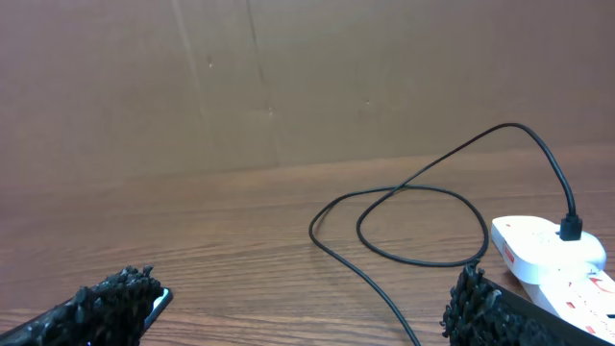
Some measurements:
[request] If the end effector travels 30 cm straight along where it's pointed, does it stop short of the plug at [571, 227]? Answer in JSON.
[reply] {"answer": false}
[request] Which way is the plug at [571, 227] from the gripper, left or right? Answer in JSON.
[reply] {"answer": "right"}
